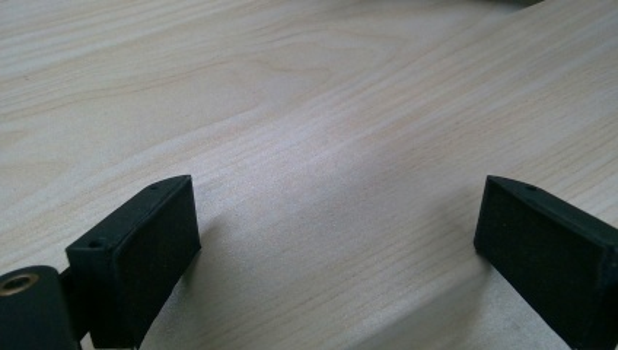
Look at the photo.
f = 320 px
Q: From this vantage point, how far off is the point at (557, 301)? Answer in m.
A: 0.061 m from the camera.
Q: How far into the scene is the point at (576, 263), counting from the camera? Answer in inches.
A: Around 2.3 in.
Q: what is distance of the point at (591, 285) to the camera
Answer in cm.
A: It's roughly 5.6 cm from the lens.
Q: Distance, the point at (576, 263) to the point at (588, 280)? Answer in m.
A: It's about 0.003 m.
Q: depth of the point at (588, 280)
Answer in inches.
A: Maybe 2.2 in.
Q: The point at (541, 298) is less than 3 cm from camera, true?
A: no
